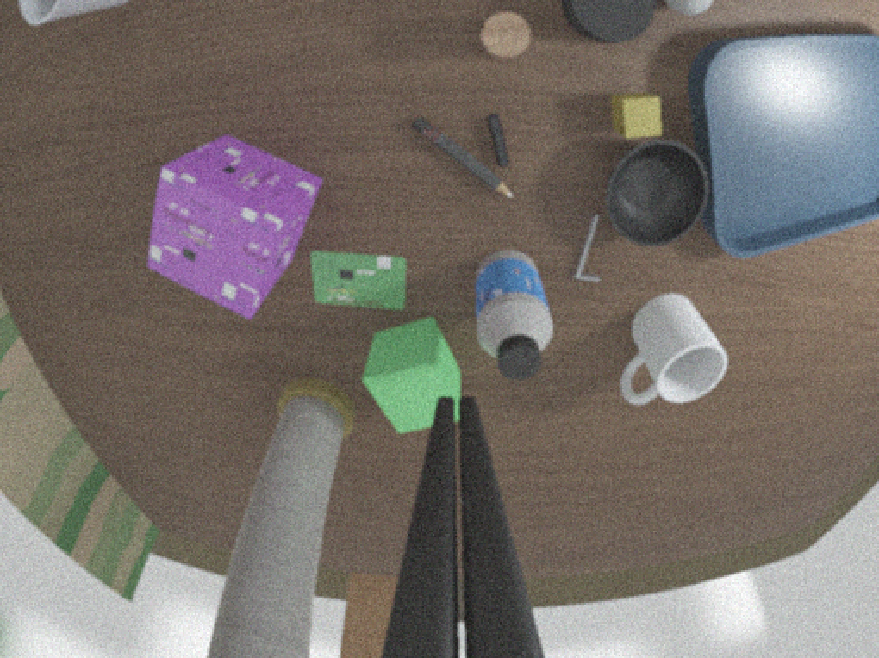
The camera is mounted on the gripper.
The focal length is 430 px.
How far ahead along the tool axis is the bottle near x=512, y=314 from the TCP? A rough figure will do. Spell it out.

One hundred sixty-two millimetres.

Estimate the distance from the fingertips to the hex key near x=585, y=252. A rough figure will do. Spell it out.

Two hundred seventy-seven millimetres.

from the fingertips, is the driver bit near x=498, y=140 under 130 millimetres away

Nope.

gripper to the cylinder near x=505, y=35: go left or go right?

Right.

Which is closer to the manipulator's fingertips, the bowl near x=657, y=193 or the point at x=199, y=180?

The point at x=199, y=180.

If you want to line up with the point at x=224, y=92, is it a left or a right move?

Left.

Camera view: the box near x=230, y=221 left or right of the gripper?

Left.

